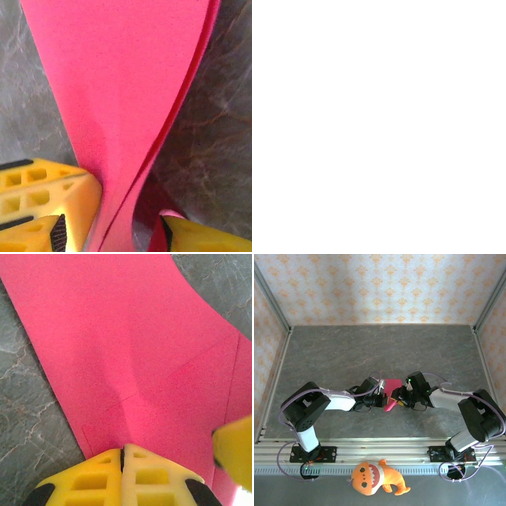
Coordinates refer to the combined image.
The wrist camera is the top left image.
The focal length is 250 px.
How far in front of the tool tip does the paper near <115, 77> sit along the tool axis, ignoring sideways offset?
3.1 cm.

